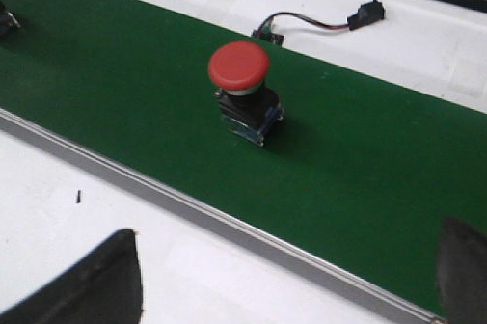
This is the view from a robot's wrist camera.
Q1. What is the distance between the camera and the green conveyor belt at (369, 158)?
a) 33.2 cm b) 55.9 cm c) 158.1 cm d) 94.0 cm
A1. a

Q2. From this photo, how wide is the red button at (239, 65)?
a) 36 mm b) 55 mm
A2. a

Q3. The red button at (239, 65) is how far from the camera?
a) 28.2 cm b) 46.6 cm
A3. a

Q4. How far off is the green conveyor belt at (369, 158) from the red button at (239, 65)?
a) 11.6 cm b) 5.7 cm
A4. a

